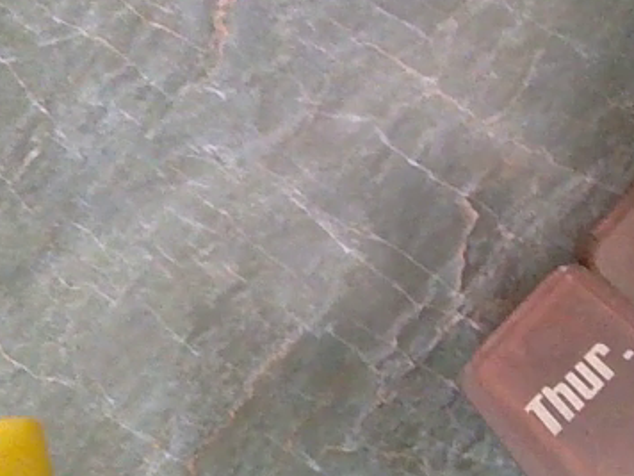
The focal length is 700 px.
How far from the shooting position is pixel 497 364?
0.121m

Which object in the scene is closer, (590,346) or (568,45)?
(590,346)

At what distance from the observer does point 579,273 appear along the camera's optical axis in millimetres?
116

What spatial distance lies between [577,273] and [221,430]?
0.252 feet

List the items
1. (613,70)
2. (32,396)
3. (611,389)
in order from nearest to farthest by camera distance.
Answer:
(611,389) < (613,70) < (32,396)

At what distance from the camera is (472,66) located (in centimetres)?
13.6

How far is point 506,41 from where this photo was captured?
13.5cm

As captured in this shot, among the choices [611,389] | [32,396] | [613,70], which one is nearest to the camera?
[611,389]

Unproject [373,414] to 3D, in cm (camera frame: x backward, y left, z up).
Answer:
(-14.1, -1.1, -3.4)

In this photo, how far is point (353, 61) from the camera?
0.458 feet

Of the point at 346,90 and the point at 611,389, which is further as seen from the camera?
the point at 346,90

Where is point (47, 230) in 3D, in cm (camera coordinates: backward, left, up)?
(-15.1, 5.6, 0.2)

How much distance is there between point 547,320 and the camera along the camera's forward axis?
0.383 ft

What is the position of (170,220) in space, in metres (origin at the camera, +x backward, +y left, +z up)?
(-0.147, 0.030, 0.004)

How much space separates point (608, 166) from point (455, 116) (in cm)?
3.1

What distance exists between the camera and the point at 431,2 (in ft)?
0.449

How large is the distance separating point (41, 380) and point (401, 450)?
76 millimetres

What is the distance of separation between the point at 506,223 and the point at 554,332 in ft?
0.089

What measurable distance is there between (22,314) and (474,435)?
96mm

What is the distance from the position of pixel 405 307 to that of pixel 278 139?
0.138ft

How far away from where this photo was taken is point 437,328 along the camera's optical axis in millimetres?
139

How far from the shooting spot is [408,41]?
0.138 metres

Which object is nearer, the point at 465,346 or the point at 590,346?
the point at 590,346
